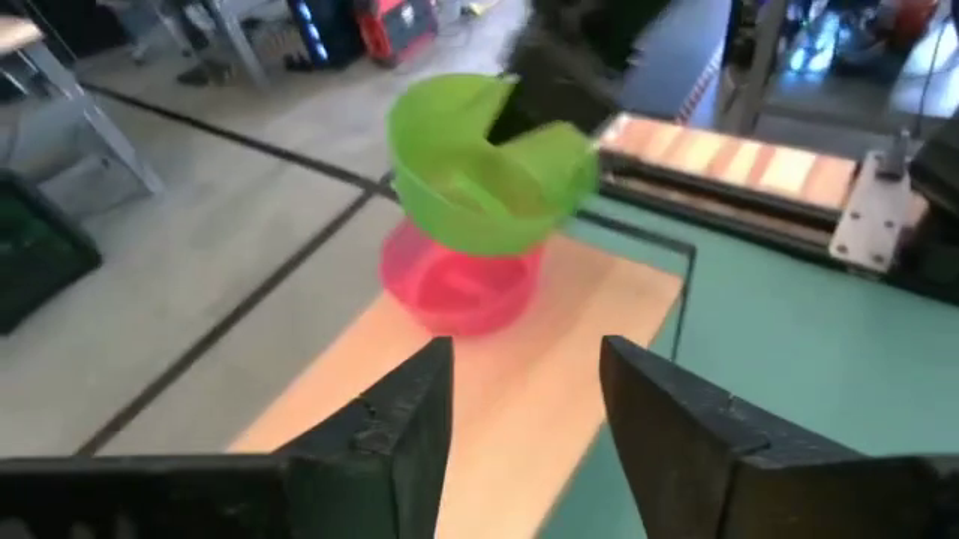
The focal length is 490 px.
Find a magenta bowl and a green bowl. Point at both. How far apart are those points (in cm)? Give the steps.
Magenta bowl: pixel (456, 285), depth: about 35.4 cm
Green bowl: pixel (480, 171), depth: about 34.9 cm
Offset in the image plane: about 8.4 cm
Depth offset = 35.4 - 34.9 = 0.5 cm
Distance = sqrt(offset in the image plane^2 + depth offset^2) = sqrt(8.4^2 + 0.5^2) = 8.4 cm
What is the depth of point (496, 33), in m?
2.773
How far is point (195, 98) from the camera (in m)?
3.039
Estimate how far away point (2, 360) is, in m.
1.732
